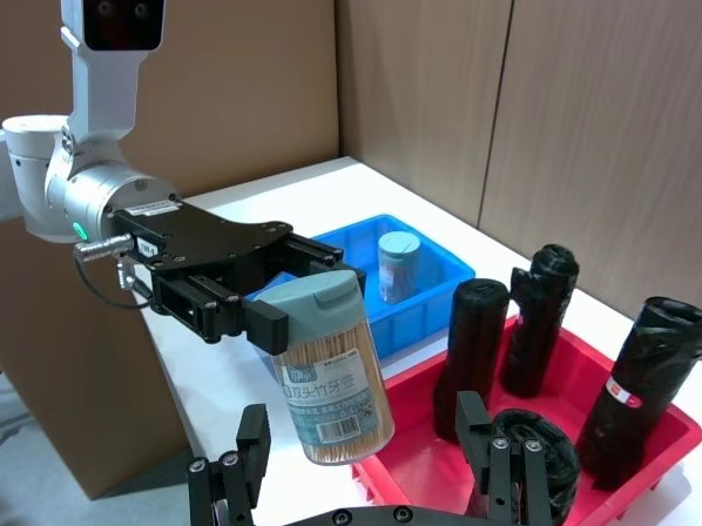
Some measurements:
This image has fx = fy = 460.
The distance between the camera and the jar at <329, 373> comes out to 20 centimeters.
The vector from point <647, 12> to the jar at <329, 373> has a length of 48 centimeters.
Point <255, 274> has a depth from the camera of 25 centimeters.
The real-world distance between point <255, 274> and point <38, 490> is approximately 119 centimeters.
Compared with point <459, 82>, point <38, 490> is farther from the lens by 40 centimeters.
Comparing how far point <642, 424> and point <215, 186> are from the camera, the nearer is point <642, 424>.
